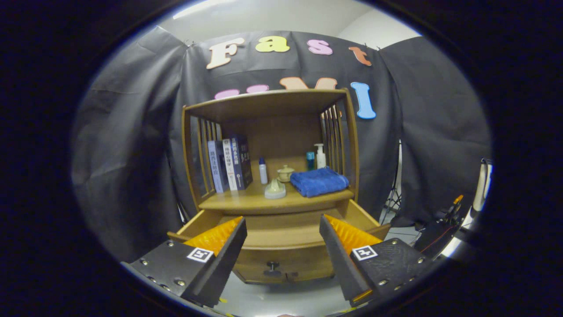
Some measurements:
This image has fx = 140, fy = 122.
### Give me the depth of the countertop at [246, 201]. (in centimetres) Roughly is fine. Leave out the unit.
46

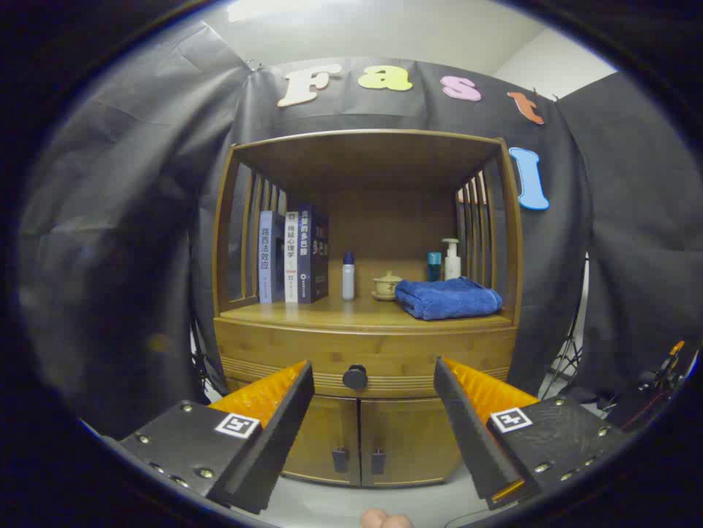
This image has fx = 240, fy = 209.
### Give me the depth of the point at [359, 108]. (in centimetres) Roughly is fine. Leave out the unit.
72

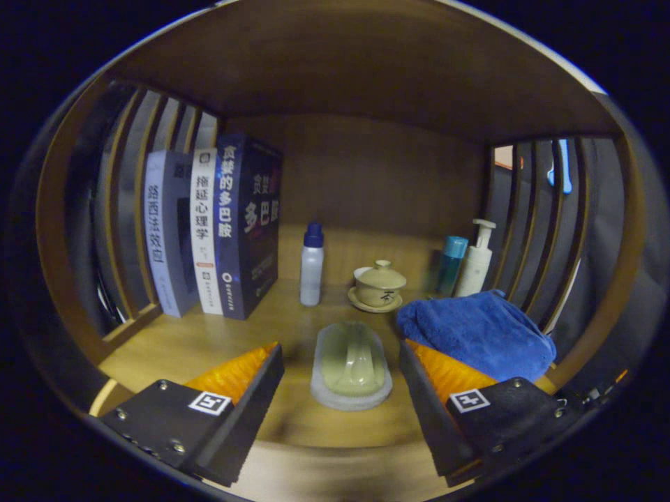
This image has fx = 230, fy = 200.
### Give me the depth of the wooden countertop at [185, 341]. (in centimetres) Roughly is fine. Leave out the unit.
21

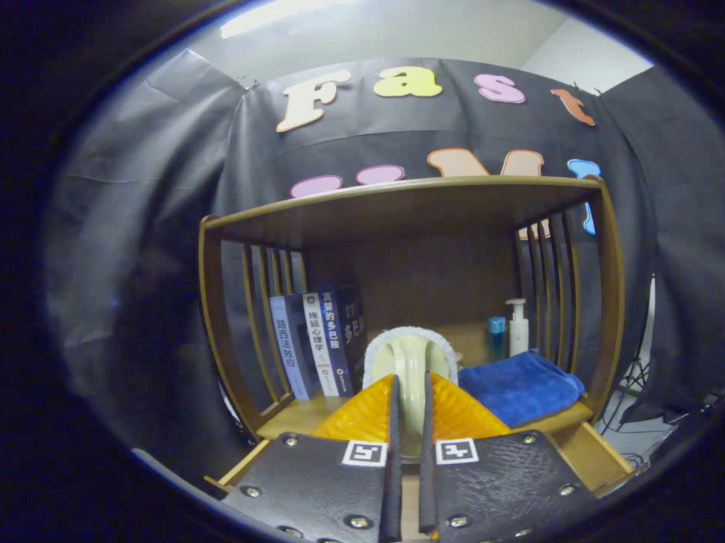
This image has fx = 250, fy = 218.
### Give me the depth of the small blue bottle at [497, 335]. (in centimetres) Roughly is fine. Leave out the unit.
45

